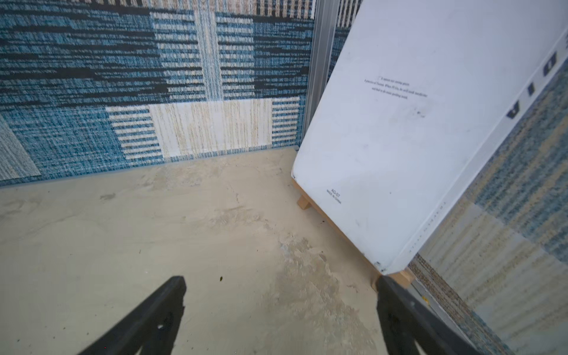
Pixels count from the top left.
what's the side-to-side gap from the fingers to the tall white hardcover book at [399, 138]
=> 109 mm to the right
Determine if the end effector, advanced 93 mm along its pointing direction, would still be short of the tall white hardcover book at [399, 138]. Return a boolean.
=> True
Is it an upward or downward move in the gripper's image to point at the tall white hardcover book at [399, 138]?
=> Up
